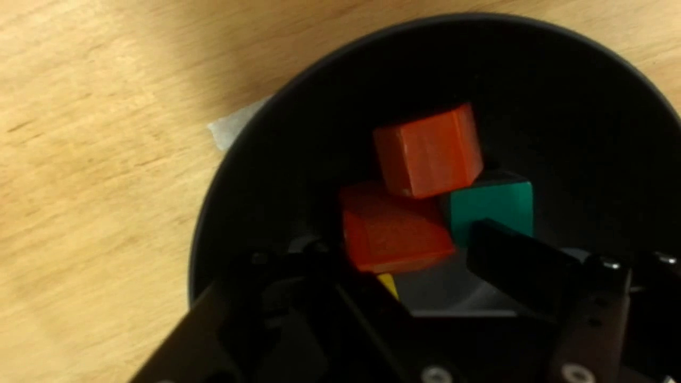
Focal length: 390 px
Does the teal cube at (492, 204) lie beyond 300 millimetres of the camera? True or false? false
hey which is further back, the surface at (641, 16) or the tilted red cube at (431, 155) surface at (641, 16)
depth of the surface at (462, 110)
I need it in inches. 5.2
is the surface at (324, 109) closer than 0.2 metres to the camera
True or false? true
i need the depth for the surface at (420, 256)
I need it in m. 0.140
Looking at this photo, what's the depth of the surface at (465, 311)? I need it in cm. 19.2
